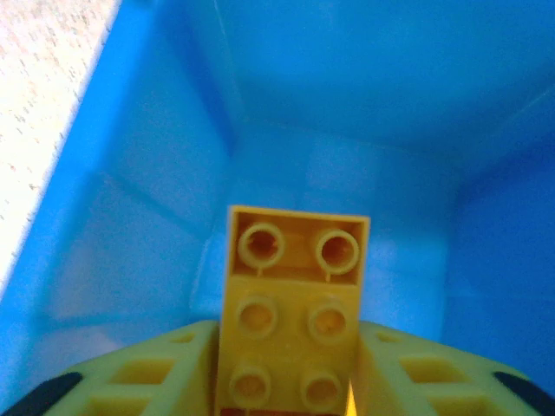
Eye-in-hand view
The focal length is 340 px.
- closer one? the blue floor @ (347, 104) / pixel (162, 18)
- Pixel (162, 18)
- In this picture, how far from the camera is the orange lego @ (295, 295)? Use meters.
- Approx. 0.08 m
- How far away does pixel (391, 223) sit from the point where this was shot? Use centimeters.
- Approx. 18 cm
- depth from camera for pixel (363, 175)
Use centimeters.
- Approx. 19 cm
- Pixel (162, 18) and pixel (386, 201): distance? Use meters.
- Approx. 0.14 m
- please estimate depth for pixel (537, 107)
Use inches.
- Approx. 5 in
